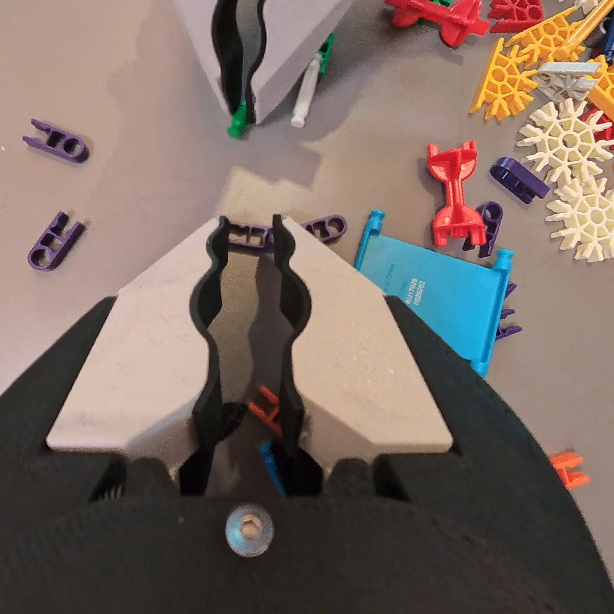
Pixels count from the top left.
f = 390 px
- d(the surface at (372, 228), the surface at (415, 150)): 4 cm
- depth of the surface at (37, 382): 7 cm
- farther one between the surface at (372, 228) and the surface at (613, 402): the surface at (613, 402)
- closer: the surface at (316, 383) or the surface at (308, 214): the surface at (316, 383)
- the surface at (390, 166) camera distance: 17 cm
